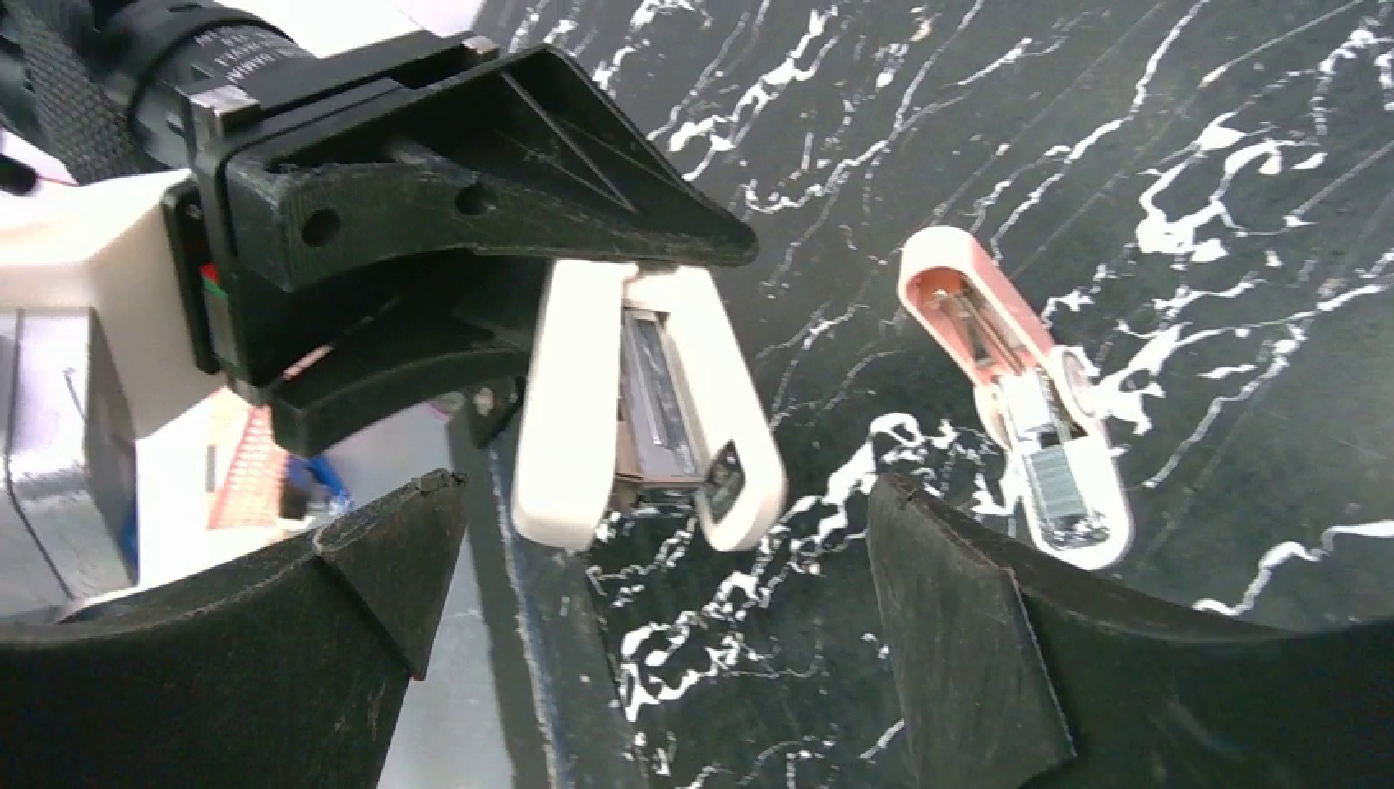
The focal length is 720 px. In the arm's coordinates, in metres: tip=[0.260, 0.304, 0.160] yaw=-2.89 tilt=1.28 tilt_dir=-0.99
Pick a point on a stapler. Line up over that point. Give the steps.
Stapler: pixel (646, 428)
Spot straight below the gripper: (660, 486)
Error right in the picture ≈ -0.008 m
Error up in the picture ≈ 0.014 m
Picture right, in the arm's axes = (cos(yaw), sin(yaw)) = (cos(-2.89), sin(-2.89)) = (-0.969, -0.249)
Picture up, in the arm's axes = (-sin(yaw), cos(yaw)) = (0.249, -0.969)
Move = error right * picture right + error up * picture up = -0.008 * (-0.969, -0.249) + 0.014 * (0.249, -0.969) = (0.011, -0.012) m
New position = tip + move = (0.260, 0.304) + (0.011, -0.012) = (0.271, 0.292) m
Distance to move = sqrt(0.011^2 + (-0.012)^2) = 0.016 m
Lined up already (within 0.02 m)? 0.016 < 0.02, so yes
